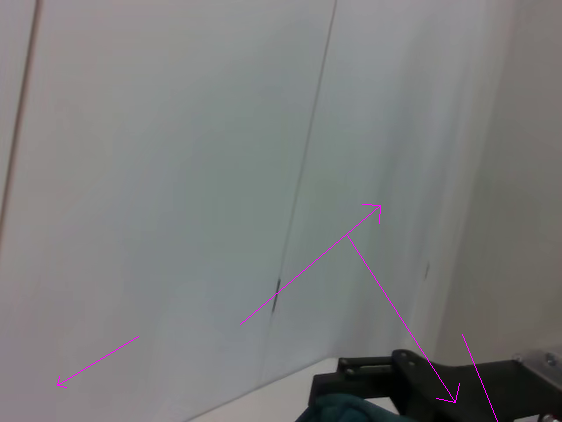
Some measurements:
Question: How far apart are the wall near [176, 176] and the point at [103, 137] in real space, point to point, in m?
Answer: around 0.088 m

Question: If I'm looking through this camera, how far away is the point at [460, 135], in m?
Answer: around 1.334 m

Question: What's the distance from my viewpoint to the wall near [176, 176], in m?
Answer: around 0.467 m

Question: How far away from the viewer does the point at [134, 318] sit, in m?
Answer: around 0.463 m

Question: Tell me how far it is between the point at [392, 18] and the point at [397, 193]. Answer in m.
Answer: around 0.331 m

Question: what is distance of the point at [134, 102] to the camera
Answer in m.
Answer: around 0.408 m

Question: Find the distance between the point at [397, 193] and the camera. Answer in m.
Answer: around 1.010 m

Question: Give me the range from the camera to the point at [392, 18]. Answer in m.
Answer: around 0.804 m

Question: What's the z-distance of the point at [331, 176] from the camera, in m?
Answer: around 0.744 m

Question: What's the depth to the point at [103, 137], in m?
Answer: around 0.391 m

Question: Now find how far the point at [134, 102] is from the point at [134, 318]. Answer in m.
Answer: around 0.184 m

